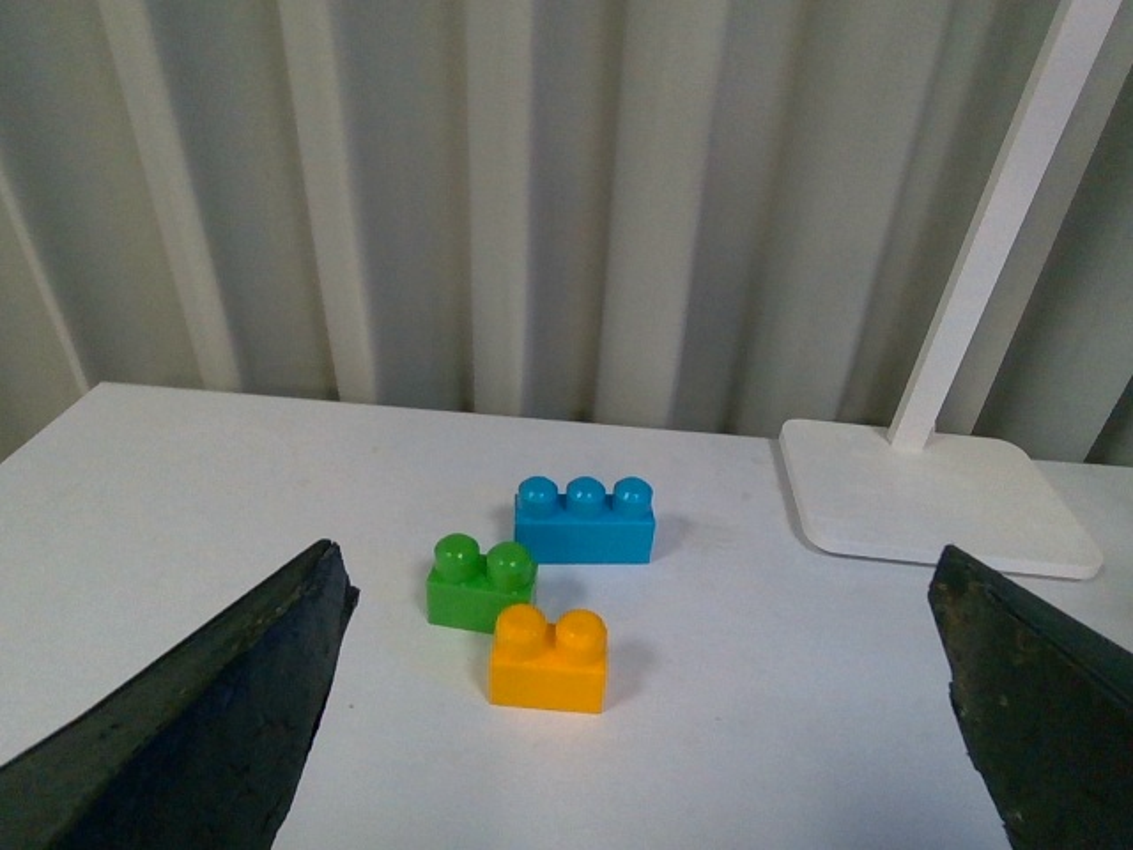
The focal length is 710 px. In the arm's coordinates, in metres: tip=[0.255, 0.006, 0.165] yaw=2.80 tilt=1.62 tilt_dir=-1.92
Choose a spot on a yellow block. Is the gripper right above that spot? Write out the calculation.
Yellow block: pixel (551, 661)
Spot straight below the gripper: below the image
Error right in the image ≈ -0.010 m
Error up in the image ≈ 0.203 m
Image right, in the arm's axes = (cos(yaw), sin(yaw)) = (cos(2.80), sin(2.80)) = (-0.942, 0.335)
Image up, in the arm's axes = (-sin(yaw), cos(yaw)) = (-0.335, -0.942)
Move = error right × image right + error up × image up = -0.010 × (-0.942, 0.335) + 0.203 × (-0.335, -0.942) = (-0.059, -0.195) m
New position = tip + move = (0.255, 0.006) + (-0.059, -0.195) = (0.196, -0.189) m
Distance to move = √((-0.059)² + (-0.195)²) = 0.204 m
Lined up (within 0.02 m)? 0.204 ≥ 0.02, so no
